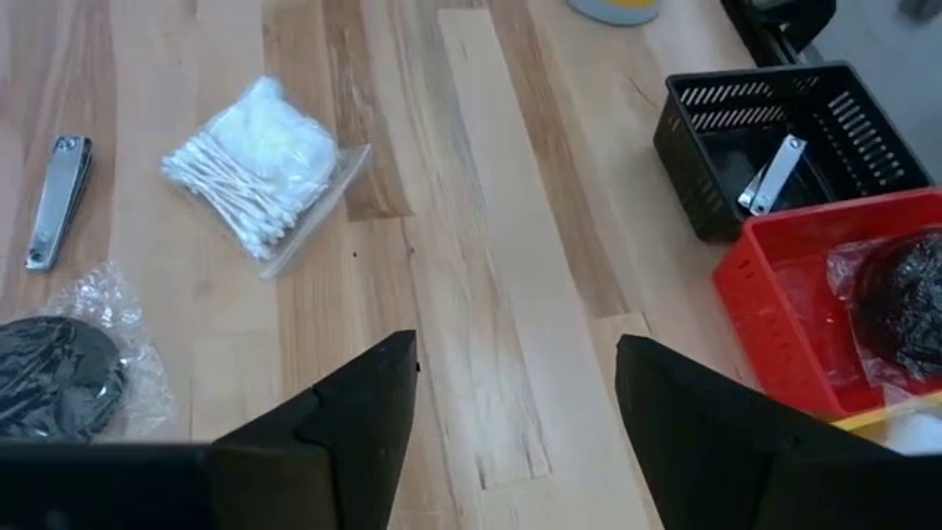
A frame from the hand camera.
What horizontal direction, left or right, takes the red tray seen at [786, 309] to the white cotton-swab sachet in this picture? left
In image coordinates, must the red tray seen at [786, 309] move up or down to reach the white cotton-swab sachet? up
